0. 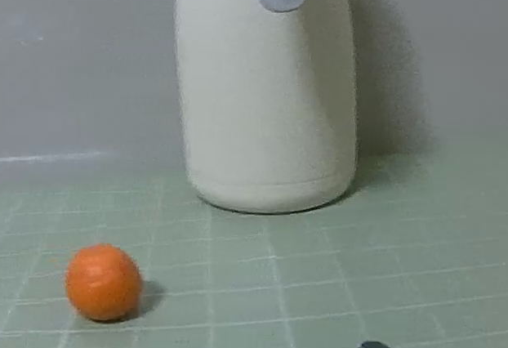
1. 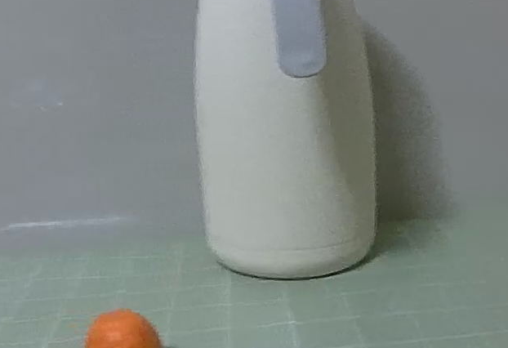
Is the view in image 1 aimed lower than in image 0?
no
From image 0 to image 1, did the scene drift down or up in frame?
down
